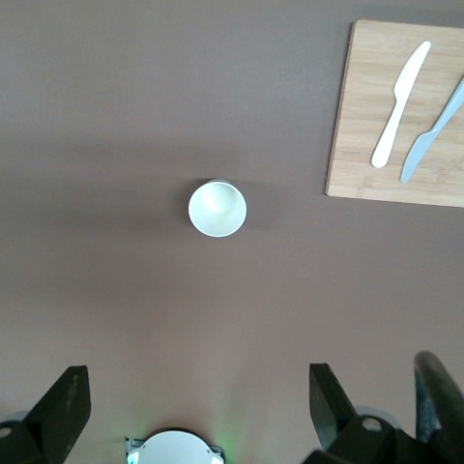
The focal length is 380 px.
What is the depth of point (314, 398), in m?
0.14
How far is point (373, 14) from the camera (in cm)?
49.9
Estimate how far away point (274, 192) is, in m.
0.57
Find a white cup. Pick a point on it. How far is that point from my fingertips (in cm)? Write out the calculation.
Where the fingertips would meet: at (199, 369), depth ≈ 16.4 cm
White cup: at (217, 207), depth ≈ 54.8 cm
Ahead = object depth - fingertip depth = 54.8 - 16.4 = 38.4 cm
Right of the fingertips ≈ 0.3 cm
Down from the fingertips ≈ -9.8 cm
Distance = √(ahead² + right² + down²) = √(38.4² + 0.3² + (-9.8)²) = 39.6 cm
